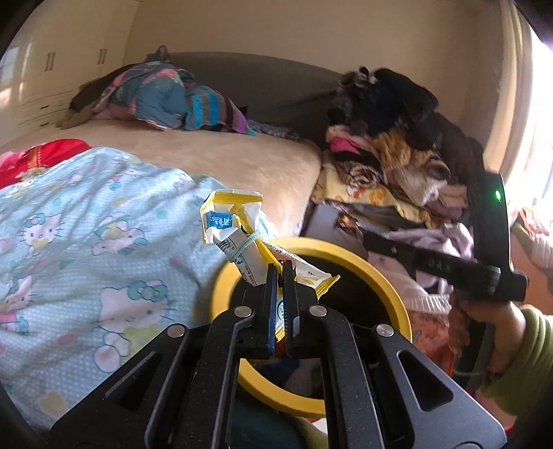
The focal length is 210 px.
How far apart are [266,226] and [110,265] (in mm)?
318

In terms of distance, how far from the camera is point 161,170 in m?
0.43

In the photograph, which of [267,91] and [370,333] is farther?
[267,91]

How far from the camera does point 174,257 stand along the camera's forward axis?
25.0cm

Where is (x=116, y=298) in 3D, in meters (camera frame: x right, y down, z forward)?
(-0.179, 0.088, 0.176)

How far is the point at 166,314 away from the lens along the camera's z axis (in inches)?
7.41

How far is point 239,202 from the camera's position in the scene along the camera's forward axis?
139mm

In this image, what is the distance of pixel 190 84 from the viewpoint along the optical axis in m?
1.17

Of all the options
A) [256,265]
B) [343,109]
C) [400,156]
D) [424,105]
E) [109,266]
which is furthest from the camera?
[343,109]

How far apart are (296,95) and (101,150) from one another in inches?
52.41

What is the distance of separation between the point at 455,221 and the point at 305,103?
1.23 meters

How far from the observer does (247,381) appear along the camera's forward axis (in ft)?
0.47

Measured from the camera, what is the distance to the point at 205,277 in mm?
243

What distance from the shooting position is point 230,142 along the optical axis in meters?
0.92

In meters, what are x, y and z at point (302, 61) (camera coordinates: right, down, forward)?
(0.218, -1.322, 1.406)

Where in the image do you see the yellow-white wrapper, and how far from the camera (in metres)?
[237,228], 0.139 metres

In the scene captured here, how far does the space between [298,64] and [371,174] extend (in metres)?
1.15

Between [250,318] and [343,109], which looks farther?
[343,109]
